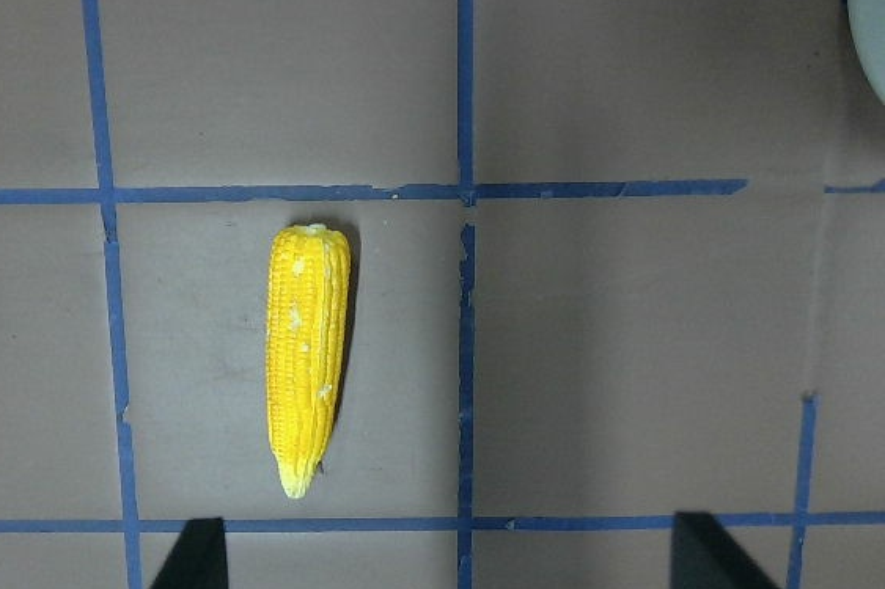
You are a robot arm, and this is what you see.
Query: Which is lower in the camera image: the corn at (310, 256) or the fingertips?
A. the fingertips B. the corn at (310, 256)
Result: A.
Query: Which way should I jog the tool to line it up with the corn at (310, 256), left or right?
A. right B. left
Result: B.
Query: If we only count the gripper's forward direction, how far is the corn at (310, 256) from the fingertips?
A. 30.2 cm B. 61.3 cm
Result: A.
